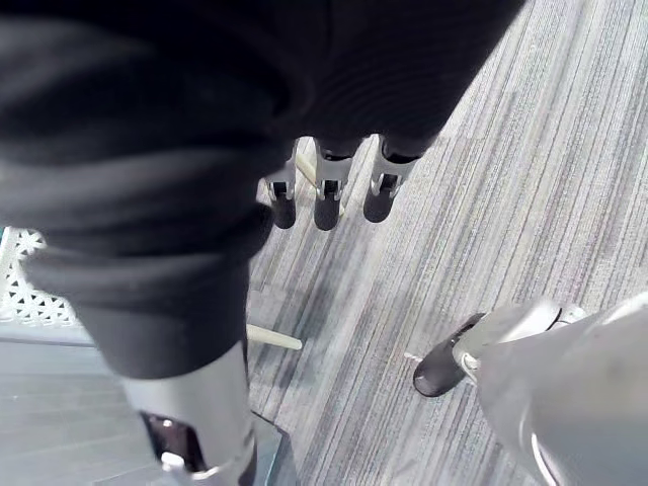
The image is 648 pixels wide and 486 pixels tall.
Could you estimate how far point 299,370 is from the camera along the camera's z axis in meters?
0.69

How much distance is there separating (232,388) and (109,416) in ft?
2.01

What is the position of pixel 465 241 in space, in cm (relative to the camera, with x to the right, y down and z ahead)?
(29.2, -2.7, 60.3)

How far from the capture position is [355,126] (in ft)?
0.25

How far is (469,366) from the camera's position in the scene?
1.232ft

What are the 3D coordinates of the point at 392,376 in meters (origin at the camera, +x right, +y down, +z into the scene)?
(0.147, 0.237, 0.599)

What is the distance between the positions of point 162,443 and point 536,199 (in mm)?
683

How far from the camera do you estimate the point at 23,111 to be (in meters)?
0.04

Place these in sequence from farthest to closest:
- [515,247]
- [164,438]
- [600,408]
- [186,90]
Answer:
[515,247] > [600,408] > [164,438] > [186,90]

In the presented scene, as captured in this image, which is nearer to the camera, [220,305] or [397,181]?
[220,305]

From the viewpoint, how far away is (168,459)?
0.07 metres

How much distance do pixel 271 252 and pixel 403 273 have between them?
0.35m

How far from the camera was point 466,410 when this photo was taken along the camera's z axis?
0.53 meters

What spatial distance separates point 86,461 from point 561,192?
864mm

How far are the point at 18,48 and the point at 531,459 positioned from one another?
0.825 feet

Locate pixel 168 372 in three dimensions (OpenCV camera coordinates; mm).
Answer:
(-30, 24, 62)

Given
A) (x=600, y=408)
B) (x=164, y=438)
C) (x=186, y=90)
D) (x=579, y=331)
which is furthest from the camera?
(x=579, y=331)

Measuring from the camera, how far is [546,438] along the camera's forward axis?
159mm

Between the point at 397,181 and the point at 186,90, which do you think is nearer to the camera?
the point at 186,90

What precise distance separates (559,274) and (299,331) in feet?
1.69

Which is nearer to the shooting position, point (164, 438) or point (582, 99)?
point (164, 438)

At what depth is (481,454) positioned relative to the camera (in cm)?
50.8

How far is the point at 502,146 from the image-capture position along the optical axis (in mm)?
615
